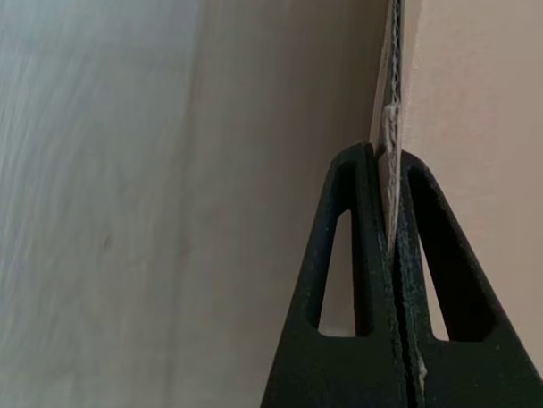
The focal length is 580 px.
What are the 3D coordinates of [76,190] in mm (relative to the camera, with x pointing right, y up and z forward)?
(-105, 8, 325)

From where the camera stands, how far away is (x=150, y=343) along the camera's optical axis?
318 millimetres

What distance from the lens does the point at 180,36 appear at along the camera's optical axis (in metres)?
0.328

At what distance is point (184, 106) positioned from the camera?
33.1 centimetres

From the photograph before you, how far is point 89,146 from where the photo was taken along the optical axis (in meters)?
0.325

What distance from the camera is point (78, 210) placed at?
32.5 centimetres

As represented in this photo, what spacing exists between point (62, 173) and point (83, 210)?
0.023 meters

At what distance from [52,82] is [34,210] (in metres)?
0.069

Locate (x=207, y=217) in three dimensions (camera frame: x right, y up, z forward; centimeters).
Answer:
(-3.5, -0.7, 33.1)

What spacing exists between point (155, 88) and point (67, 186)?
0.072 metres

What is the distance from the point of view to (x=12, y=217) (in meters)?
0.318

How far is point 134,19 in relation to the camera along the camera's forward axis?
0.323 meters

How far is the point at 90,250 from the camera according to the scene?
0.325 metres

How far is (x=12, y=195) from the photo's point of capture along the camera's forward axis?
12.48 inches

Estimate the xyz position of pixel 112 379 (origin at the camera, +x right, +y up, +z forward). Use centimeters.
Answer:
(-8.3, -9.2, 31.6)
